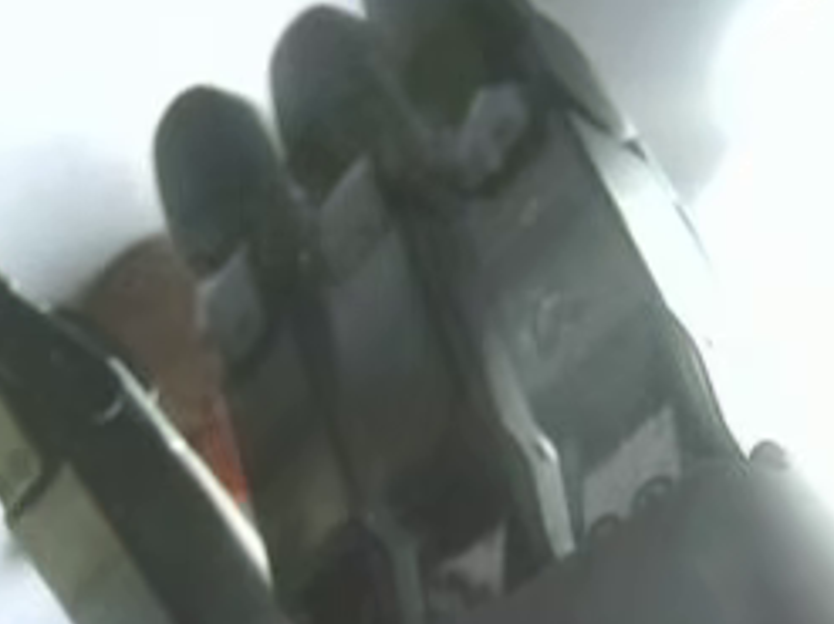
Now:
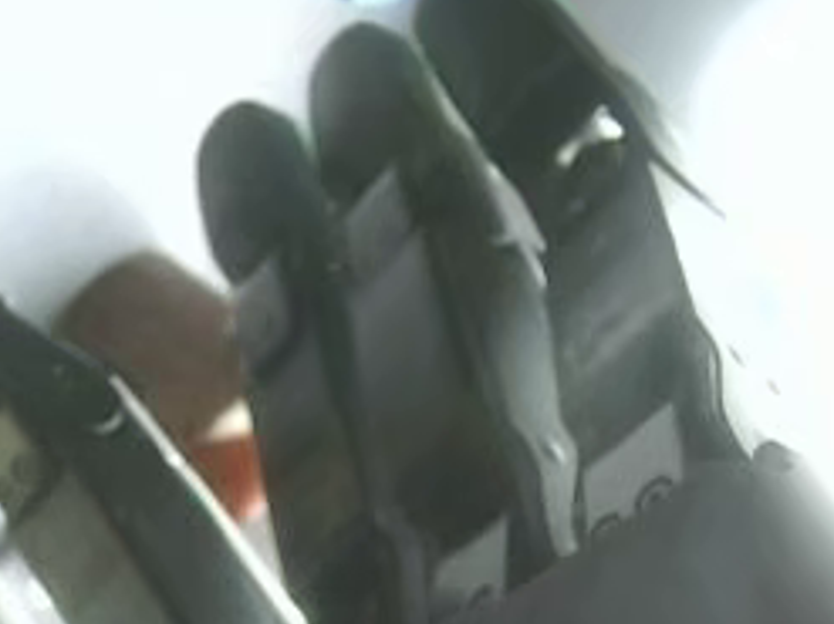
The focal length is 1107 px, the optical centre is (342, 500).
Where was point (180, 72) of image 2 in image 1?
[192, 48]
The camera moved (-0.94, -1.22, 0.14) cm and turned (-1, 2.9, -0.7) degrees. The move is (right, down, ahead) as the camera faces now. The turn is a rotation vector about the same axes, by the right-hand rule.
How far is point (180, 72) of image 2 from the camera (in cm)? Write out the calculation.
Match in image 1: (192, 48)
Lens distortion: small
Without the rotation = (192, 48) rotated by (1, -2.9, 0.7) degrees = (139, 19)
Parallax in y = 19 - 72 = -53 px
Pixels from centre = 19 - 500 = -481 px
Depth = (focal length × move down - pixels from centre × move ahead) / parallax = (1107 × (-1.22) - (-481) × 0.14) / (-53) = (-1350.54 - (-67.34)) / (-53) = -1283.2 / (-53) = 24.2 cm
